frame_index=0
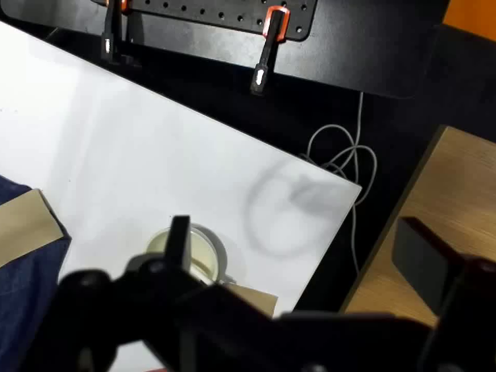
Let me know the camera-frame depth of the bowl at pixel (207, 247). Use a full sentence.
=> The camera is separated from the bowl at pixel (207, 247) by 652 millimeters.
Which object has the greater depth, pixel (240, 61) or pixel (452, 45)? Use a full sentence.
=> Of pixel (240, 61) and pixel (452, 45), the one farther from the camera is pixel (452, 45).
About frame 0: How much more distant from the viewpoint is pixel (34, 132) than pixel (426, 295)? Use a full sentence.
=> The additional distance from the camera to pixel (34, 132), beyond pixel (426, 295), is 521 millimeters.
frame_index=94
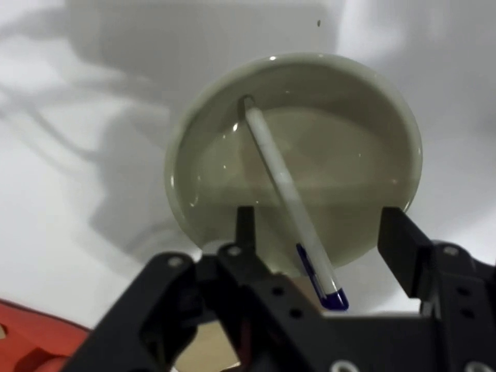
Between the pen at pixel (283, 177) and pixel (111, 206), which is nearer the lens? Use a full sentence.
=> Of pixel (111, 206) and the pen at pixel (283, 177), the camera is closer to the pen at pixel (283, 177).
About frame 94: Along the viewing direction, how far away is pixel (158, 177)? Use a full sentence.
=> From where the picture was taken, pixel (158, 177) is about 271 millimeters away.
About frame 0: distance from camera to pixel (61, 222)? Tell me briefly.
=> Pixel (61, 222) has a depth from the camera of 702 millimeters.
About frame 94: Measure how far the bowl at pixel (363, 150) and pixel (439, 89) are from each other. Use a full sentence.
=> The distance of the bowl at pixel (363, 150) from pixel (439, 89) is about 65 millimeters.
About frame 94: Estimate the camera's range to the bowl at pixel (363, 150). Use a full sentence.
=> The distance from the camera to the bowl at pixel (363, 150) is 231 millimeters.
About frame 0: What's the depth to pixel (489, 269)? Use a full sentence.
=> Seen from the camera, pixel (489, 269) lies at a depth of 119 millimeters.
